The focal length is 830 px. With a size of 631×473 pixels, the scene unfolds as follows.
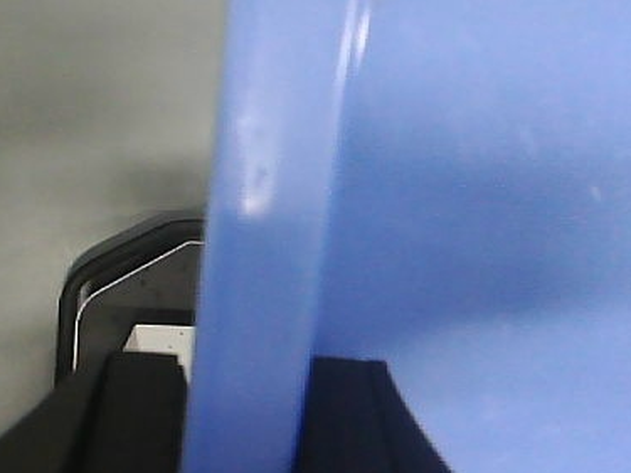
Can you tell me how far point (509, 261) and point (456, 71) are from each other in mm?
33

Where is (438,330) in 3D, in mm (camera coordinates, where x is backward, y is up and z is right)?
(-143, -16, 20)

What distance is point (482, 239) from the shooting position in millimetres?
139

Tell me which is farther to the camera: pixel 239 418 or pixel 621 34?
pixel 621 34

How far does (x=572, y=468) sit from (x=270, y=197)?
99mm

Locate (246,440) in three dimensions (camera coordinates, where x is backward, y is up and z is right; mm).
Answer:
(-88, -22, -7)

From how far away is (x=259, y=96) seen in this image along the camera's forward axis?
0.277 ft

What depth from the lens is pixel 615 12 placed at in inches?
5.28

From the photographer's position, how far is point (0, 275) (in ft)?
3.14

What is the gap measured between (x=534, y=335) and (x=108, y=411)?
79mm

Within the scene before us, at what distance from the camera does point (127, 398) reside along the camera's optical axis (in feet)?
0.32

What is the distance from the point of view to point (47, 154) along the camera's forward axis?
0.94m

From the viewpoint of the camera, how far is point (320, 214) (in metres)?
0.09

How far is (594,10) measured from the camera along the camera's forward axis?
133 millimetres

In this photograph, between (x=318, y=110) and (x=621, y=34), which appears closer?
(x=318, y=110)

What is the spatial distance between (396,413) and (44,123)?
2.996ft

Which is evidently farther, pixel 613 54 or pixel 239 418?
pixel 613 54

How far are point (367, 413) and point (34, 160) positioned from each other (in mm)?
916

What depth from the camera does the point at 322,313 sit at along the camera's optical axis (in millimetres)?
142

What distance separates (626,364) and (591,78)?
0.167 ft

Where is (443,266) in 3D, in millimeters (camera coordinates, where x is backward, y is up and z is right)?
(-140, -5, 21)
